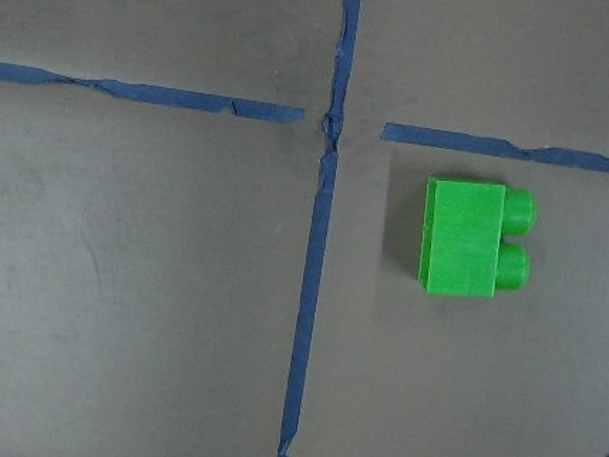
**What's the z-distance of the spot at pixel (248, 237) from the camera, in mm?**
391 mm

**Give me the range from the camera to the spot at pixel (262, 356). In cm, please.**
40.1 cm

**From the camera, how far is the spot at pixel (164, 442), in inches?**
16.2 in

